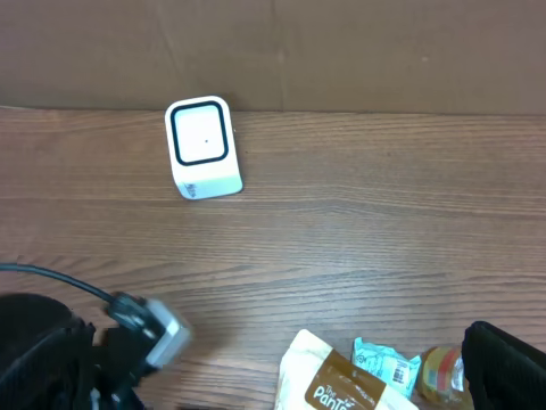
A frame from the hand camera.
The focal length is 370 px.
Compute the norm of the vector from the point at (82, 272) to the point at (171, 191). (Unit: inches) Answer in JSON. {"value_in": 6.6}
The point at (123, 101) further away than the point at (73, 290)? Answer in JSON. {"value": true}
what is distance of the point at (141, 178) to the camera
(Unit: inches) Answer in JSON. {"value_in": 22.7}
Estimate the distance between the camera and the point at (239, 100). (Unit: inches) Answer in JSON. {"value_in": 23.3}
